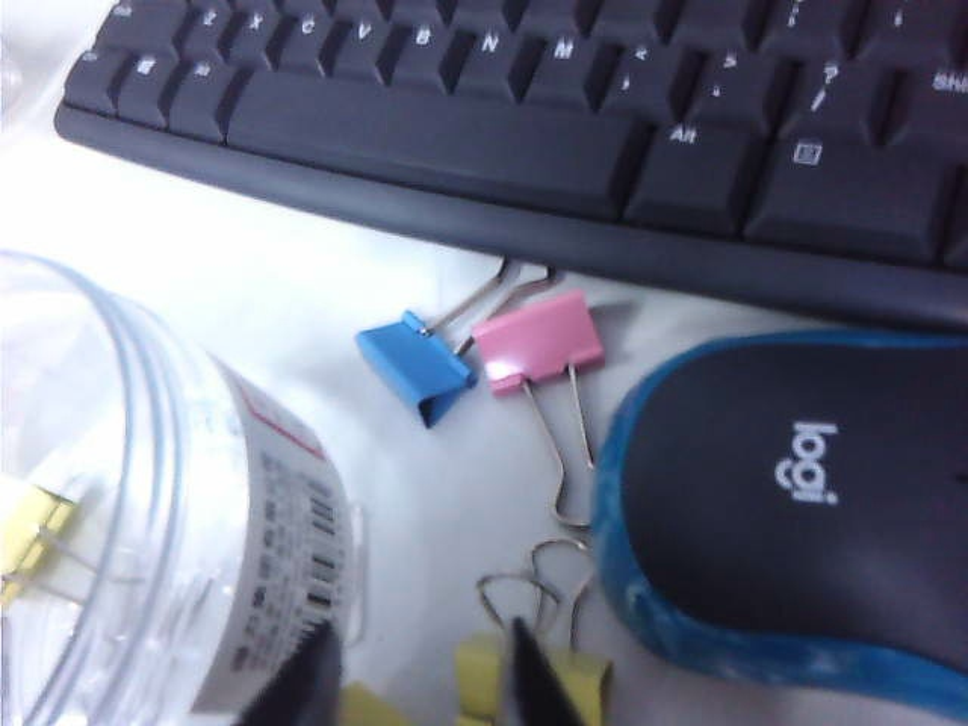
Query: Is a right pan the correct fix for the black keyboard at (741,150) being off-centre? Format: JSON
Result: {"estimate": "yes"}
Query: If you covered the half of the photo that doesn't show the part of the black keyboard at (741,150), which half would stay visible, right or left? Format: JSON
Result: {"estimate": "right"}
